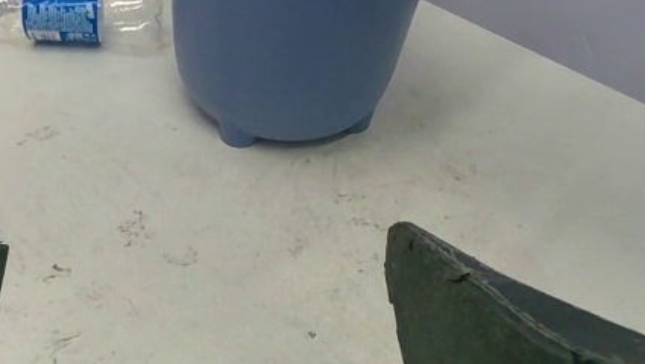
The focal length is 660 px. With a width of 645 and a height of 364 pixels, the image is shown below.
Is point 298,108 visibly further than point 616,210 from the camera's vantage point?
No

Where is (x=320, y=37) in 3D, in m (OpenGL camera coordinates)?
(-0.003, 0.110, -0.501)

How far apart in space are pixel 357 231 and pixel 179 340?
0.17 m

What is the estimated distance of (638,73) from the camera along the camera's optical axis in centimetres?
78.7

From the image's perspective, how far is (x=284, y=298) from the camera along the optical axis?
478 millimetres

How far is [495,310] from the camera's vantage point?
0.318 ft

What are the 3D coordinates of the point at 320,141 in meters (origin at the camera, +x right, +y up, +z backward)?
(-0.004, 0.037, -0.614)

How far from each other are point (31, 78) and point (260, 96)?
248mm

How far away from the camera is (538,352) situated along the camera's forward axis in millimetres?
84

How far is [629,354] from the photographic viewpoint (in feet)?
0.27

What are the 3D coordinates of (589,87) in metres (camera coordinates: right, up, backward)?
(0.280, 0.102, -0.753)

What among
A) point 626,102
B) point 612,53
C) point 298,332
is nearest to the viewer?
point 298,332

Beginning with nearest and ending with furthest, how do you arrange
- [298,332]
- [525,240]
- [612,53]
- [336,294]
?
1. [298,332]
2. [336,294]
3. [525,240]
4. [612,53]

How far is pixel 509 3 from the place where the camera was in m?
0.84

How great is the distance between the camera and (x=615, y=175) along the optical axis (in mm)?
647

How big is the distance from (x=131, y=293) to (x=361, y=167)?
0.784ft

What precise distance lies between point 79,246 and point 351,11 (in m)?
0.27

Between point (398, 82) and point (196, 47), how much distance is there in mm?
248

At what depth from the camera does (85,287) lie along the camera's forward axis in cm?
45.0

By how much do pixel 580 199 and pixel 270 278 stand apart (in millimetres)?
294

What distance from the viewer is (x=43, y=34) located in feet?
2.07

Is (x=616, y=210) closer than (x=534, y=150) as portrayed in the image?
Yes

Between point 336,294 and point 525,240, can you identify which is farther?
point 525,240
